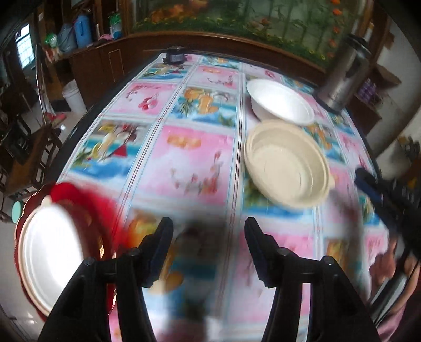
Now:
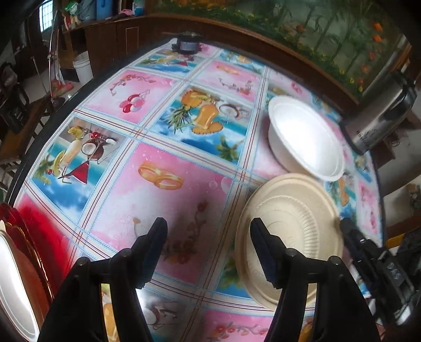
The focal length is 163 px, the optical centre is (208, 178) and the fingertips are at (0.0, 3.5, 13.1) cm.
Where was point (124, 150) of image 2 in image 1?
[152, 131]
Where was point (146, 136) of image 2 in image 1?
[167, 121]
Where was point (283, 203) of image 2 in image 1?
[273, 145]
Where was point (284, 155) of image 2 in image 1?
[265, 115]
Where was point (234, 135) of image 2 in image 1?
[228, 112]
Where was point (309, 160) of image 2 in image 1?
[284, 114]
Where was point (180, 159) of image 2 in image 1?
[195, 130]
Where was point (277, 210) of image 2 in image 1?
[270, 150]
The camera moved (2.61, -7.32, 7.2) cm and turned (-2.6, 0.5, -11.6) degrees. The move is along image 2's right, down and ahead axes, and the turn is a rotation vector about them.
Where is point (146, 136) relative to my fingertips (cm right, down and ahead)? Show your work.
In image 1: (167, 121)
Lens distortion: small
Without the rotation = (167, 121) rotated by (2.6, -0.5, 11.6) degrees = (178, 105)
Parallax in x = 178 - 146 = 32 px
Pixels from centre = 178 - 208 = -30 px
Depth = (focal length * move right - pixels from centre * move ahead) / parallax = (163 * 2.61 - (-30) * 7.2) / 32 = (425.43 - (-216)) / 32 = 641.43 / 32 = 20.0 cm
Right of the camera: about -8.2 cm
Down from the camera: about -5.6 cm
Offset = (right, down, depth) - fingertips = (-8.2, -5.6, 20.0) - (0.0, 3.5, 13.1) = (-8.2, -9.1, 6.9) cm
Would closing now pinch that exact spot? no
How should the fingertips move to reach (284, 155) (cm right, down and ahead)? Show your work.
In image 1: (265, 115)
Lens distortion: too large to triangulate
Depth by eye: about 18.8 cm
Right of the camera: about 9.5 cm
Down from the camera: about -2.9 cm
Offset = (right, down, depth) - fingertips = (9.5, -2.9, 18.8) - (0.0, 3.5, 13.1) = (9.5, -6.4, 5.7) cm
Would closing now pinch that exact spot? no
